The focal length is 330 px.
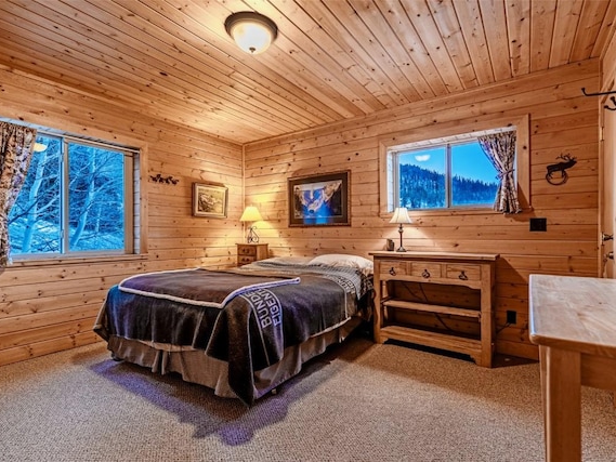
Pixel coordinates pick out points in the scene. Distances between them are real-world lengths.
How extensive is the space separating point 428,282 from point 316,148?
2.13m

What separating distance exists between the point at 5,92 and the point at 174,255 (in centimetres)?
207

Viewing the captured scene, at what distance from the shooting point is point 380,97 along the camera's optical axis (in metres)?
3.32

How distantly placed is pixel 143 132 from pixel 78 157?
68 centimetres

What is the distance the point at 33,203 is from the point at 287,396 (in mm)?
2845

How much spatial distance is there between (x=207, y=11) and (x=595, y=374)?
247cm

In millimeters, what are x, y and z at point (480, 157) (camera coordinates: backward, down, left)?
(-3176, -719, -1684)

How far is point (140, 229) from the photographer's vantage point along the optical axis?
12.3ft

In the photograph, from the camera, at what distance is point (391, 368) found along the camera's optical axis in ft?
8.58

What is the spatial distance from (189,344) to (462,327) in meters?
2.46

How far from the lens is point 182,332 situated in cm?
224

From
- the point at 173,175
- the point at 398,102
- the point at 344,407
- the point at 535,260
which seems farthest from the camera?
the point at 173,175

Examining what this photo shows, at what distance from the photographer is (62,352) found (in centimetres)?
310

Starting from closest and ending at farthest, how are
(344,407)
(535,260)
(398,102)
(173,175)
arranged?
(344,407) → (535,260) → (398,102) → (173,175)

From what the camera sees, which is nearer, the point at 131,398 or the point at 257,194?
the point at 131,398

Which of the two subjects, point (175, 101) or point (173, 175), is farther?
point (173, 175)

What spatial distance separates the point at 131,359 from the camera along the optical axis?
2.68 meters

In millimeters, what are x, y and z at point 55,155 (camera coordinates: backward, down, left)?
(-3230, -713, 2367)

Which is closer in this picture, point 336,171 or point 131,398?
point 131,398

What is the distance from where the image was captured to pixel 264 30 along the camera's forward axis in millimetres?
2142

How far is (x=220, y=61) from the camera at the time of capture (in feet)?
8.70

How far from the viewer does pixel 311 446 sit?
168cm

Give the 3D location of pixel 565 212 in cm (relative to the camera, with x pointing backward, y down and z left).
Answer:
(-265, -15, -213)
